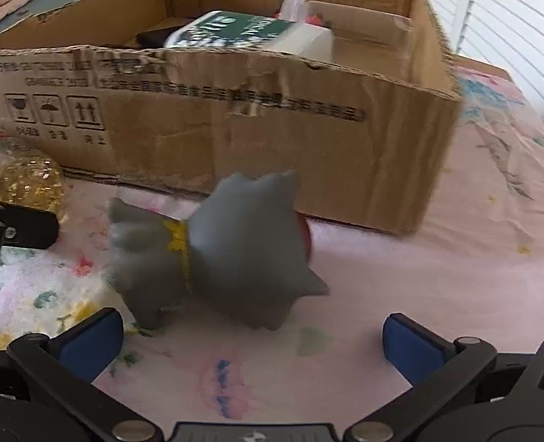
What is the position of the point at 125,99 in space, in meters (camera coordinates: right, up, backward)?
(-0.064, 0.054, -0.165)

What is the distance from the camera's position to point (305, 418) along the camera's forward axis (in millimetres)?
129

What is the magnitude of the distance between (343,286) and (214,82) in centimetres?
9.9

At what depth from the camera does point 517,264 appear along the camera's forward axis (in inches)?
7.02

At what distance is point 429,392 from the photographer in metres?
0.068

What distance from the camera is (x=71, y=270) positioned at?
167mm

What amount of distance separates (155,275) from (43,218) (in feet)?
0.253

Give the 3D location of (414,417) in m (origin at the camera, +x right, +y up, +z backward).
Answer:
(0.025, -0.034, -0.061)

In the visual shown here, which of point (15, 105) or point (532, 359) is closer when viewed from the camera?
point (532, 359)

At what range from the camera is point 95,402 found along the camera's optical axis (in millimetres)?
63

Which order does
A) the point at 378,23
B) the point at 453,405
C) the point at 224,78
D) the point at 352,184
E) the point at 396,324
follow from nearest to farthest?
the point at 453,405
the point at 396,324
the point at 224,78
the point at 352,184
the point at 378,23

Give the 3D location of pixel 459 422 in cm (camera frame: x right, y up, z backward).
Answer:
(3.2, -3.4, -5.7)

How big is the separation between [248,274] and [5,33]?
21.1 centimetres

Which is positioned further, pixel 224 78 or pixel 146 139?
pixel 146 139

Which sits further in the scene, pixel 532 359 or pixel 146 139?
pixel 146 139

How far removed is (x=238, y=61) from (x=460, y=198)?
146 mm

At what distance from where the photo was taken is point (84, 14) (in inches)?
9.95

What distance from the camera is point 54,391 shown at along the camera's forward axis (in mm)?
64

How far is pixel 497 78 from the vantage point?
13.73 inches

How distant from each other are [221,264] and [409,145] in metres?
0.084

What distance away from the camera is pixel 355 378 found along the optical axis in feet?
0.458

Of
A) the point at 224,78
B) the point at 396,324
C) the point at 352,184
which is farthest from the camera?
the point at 352,184

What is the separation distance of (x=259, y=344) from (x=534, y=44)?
549 mm
